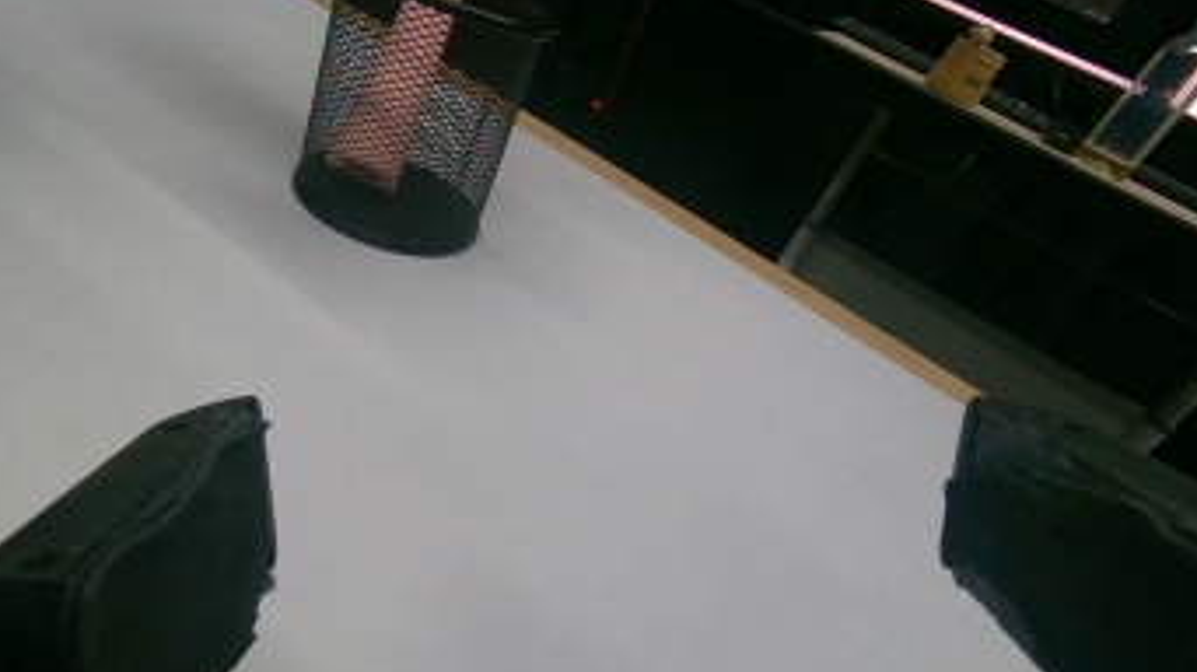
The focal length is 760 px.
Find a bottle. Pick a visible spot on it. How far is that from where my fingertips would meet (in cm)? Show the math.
Where the fingertips would meet: pixel (604, 421), depth ≈ 11.2 cm
Bottle: pixel (1181, 68), depth ≈ 103.3 cm
Ahead = object depth - fingertip depth = 103.3 - 11.2 = 92.1 cm
Right of the fingertips ≈ 86.1 cm
Down from the fingertips ≈ -42.9 cm
Straight-line distance = √(ahead² + right² + down²) = √(92.1² + 86.1² + (-42.9)²) = 133.2 cm
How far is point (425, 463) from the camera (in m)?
0.222
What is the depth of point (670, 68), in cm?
172.2
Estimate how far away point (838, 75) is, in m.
1.072
